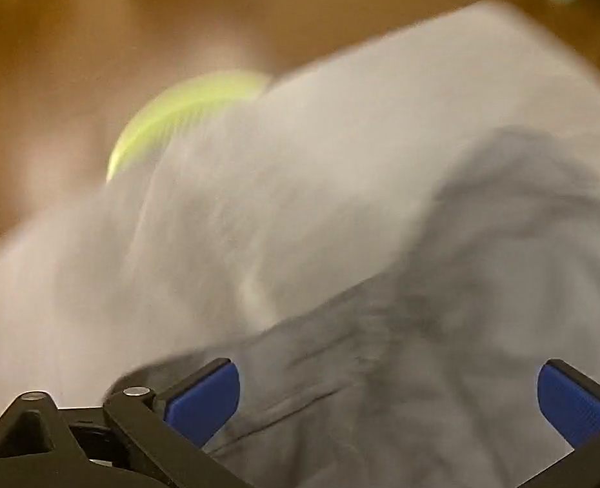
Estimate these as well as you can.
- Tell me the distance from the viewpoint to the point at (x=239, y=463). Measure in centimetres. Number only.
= 23.5
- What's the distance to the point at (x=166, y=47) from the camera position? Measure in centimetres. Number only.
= 124.6
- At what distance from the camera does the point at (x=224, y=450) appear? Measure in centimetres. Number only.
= 24.0
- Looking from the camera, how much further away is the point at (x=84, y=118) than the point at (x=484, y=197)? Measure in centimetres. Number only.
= 85.5
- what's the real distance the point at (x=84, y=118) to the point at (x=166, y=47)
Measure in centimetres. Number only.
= 30.0
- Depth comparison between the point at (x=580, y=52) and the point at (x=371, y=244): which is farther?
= point at (x=580, y=52)
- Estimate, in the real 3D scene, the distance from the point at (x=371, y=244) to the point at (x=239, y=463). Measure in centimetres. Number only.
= 14.7
